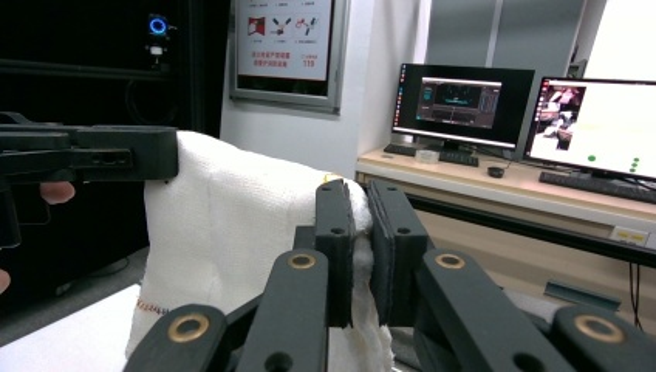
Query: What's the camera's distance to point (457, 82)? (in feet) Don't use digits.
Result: Five feet.
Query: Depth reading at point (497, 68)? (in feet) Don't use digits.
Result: Five feet.
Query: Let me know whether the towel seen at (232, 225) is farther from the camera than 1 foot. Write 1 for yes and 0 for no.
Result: 0
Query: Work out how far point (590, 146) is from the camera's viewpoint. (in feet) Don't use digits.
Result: Four feet.
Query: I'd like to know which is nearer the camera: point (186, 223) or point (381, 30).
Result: Point (186, 223).
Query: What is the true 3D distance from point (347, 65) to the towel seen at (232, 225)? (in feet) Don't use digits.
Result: Four feet.
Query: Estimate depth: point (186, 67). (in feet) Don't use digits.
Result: Five feet.
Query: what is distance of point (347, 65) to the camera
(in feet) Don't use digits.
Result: Five feet.
